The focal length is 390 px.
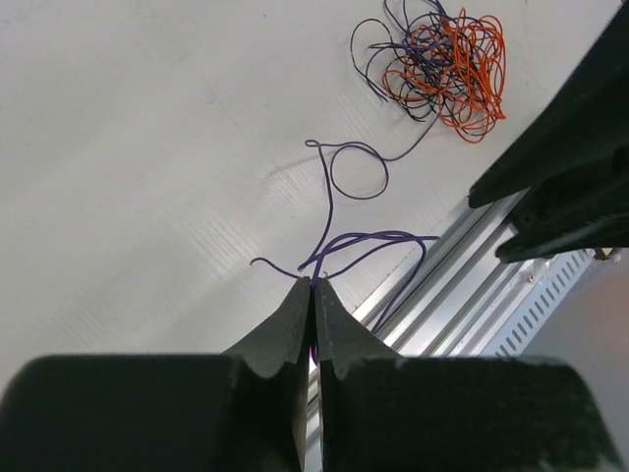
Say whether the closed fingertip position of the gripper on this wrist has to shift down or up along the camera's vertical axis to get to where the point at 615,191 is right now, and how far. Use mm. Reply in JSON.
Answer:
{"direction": "up", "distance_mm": 32}

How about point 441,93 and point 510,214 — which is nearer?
point 441,93

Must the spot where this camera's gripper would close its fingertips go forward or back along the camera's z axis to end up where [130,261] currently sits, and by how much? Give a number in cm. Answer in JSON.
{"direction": "forward", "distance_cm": 15.5}

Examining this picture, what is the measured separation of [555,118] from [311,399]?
0.112 metres

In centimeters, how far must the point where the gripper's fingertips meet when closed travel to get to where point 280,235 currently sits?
19.6

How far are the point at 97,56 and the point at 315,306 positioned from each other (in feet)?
1.019

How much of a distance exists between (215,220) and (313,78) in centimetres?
16.2

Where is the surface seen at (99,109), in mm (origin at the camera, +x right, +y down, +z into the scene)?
(-173, -106, 304)

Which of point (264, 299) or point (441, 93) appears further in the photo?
point (441, 93)

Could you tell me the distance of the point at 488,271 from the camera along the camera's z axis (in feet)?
1.327

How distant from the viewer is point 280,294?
0.339m

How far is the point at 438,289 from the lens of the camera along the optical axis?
0.386m

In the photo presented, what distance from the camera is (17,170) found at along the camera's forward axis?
0.935ft

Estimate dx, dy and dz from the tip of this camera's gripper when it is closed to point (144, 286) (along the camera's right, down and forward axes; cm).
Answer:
(-13.6, 1.8, 15.7)

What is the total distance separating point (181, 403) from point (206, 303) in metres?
0.302

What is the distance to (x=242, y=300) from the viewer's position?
32.9cm

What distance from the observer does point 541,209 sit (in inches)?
16.56

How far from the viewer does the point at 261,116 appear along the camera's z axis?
1.127 feet

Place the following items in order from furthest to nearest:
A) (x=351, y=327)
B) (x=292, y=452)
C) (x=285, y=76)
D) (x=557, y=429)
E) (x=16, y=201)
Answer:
(x=285, y=76), (x=16, y=201), (x=351, y=327), (x=292, y=452), (x=557, y=429)

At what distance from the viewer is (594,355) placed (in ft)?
1.449

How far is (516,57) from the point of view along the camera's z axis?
17.19 inches

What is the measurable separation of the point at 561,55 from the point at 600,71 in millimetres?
444

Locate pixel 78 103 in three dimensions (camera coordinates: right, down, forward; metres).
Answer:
(-0.188, -0.109, 0.300)

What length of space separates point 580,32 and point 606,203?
1.621ft

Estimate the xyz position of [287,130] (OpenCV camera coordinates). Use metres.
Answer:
(-0.027, -0.101, 0.350)

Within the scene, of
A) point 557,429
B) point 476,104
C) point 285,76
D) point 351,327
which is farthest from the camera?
point 476,104
